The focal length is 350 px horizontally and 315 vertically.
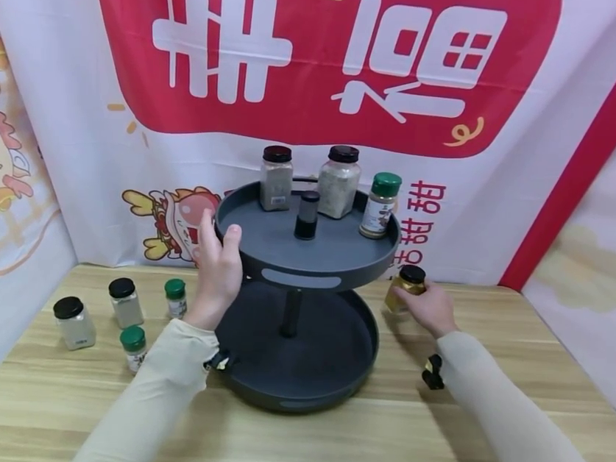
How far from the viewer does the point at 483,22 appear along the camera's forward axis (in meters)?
0.54

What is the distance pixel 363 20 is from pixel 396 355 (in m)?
0.62

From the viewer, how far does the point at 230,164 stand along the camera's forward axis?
25.94 inches

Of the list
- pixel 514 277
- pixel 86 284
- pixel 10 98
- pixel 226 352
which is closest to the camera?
pixel 226 352

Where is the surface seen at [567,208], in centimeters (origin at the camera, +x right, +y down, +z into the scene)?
(48.5, -4.9, 74.3)

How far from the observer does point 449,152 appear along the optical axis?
26.02 inches

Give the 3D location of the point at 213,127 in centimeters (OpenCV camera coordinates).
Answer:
(-16.8, -20.5, 60.5)

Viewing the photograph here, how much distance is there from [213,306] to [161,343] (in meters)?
0.07

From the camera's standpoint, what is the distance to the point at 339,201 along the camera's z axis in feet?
1.79

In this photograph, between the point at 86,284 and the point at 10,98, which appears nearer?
the point at 10,98

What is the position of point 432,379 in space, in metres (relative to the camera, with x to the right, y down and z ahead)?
(0.187, 0.253, 0.586)

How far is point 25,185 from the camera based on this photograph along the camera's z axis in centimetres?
57.6

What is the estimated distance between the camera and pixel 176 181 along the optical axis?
67.4 cm

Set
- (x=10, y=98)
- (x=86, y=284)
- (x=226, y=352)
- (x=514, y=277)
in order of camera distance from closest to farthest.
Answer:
(x=226, y=352)
(x=10, y=98)
(x=86, y=284)
(x=514, y=277)

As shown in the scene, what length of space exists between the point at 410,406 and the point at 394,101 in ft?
1.80

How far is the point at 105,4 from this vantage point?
18.08 inches

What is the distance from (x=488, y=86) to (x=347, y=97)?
0.22 metres

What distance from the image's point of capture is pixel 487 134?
638mm

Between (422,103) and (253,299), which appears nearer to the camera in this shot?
(422,103)

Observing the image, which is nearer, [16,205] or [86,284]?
[16,205]

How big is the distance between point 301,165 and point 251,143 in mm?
103

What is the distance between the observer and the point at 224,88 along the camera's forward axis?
56.0 centimetres

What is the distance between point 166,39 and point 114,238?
1.535 ft
